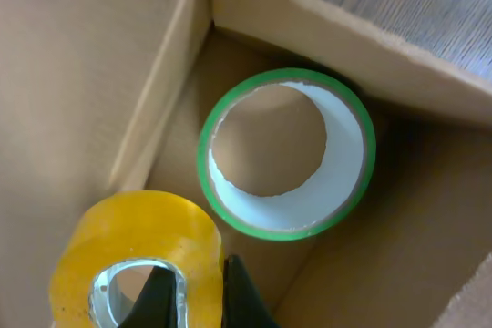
Input: Set the gripper width for the bright green tape roll located at 291,215: how wide is it in inches?
Output: 3.5
Input: How far from the yellow tape roll located at 145,224 is the bright green tape roll located at 291,215 in inches?
Output: 4.7
Input: How much distance separates the camera from the yellow tape roll located at 145,224 in inches?
Output: 3.2
Input: Guess how far the bright green tape roll located at 291,215 is from the lens. Report lengths in inches.
Output: 7.0
